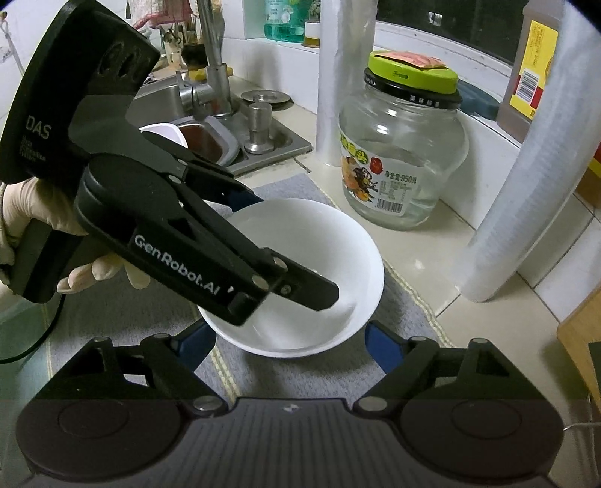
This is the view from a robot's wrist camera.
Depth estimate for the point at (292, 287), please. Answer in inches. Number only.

4.9

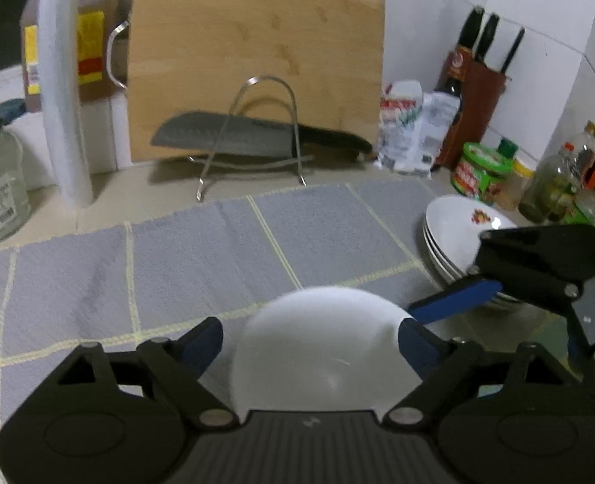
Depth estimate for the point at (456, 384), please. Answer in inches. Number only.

2.8

